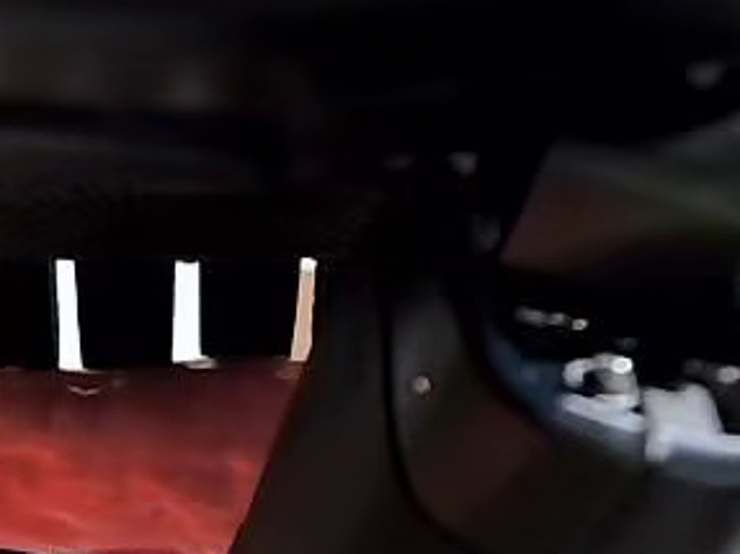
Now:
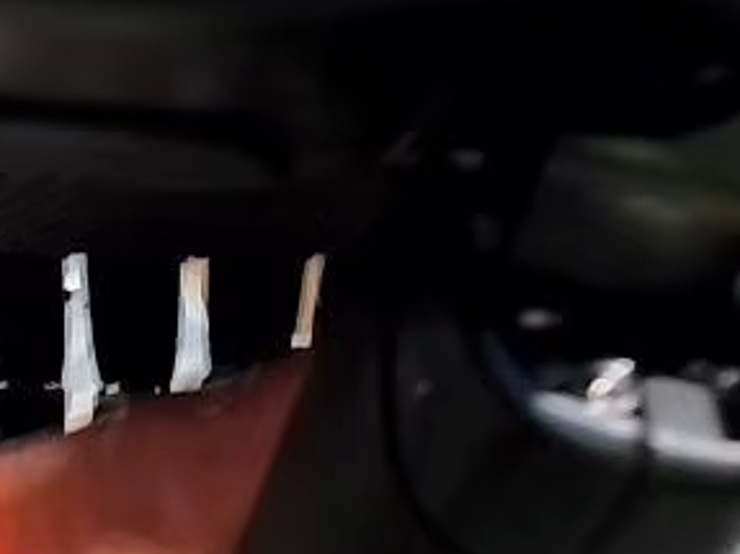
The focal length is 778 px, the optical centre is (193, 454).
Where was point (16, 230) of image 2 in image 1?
on the gripper
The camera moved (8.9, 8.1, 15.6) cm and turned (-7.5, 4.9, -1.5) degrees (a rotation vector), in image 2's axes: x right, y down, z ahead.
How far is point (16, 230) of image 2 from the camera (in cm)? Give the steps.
Same point in image 1: it moves with the camera, so can't triangulate
Depth by eye ≈ 7.7 cm
